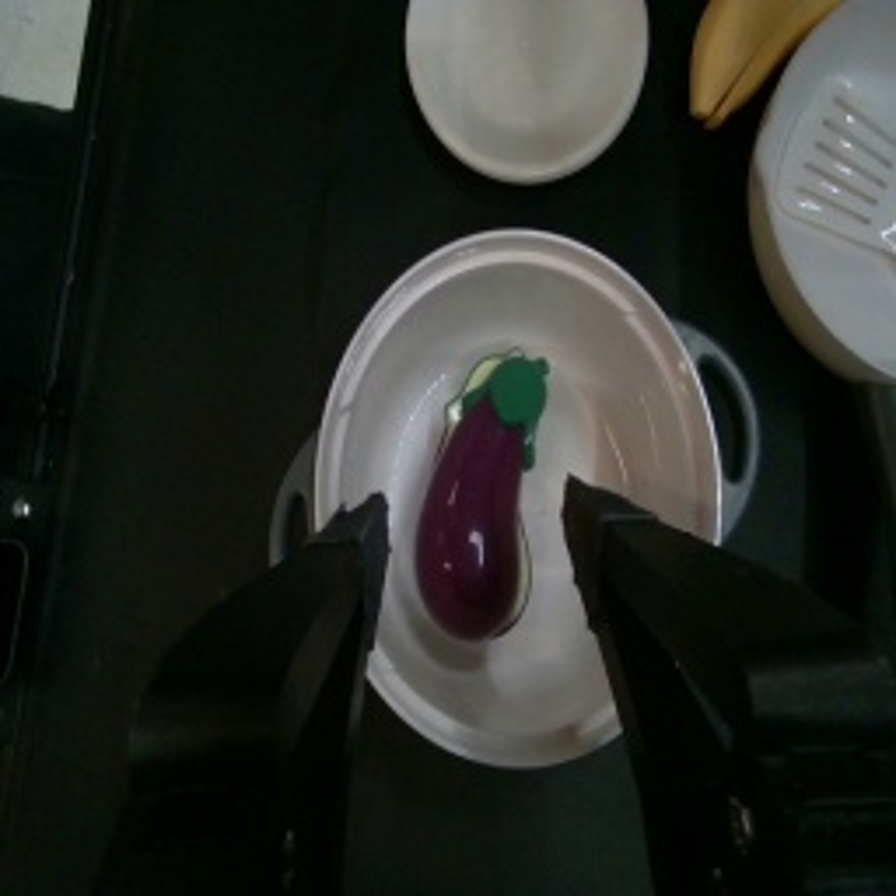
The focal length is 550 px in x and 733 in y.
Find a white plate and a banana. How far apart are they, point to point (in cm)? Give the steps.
White plate: pixel (530, 71), depth ≈ 24.4 cm
Banana: pixel (740, 54), depth ≈ 21.5 cm
Difference across the image ≈ 8.0 cm
Depth difference = 24.4 − 21.5 = 2.9 cm
Total distance = √(difference across the image² + depth difference²) = √(8.0² + 2.9²) = 8.5 cm
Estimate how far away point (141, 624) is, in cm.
21.6
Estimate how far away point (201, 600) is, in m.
0.217
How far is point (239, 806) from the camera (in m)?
0.068
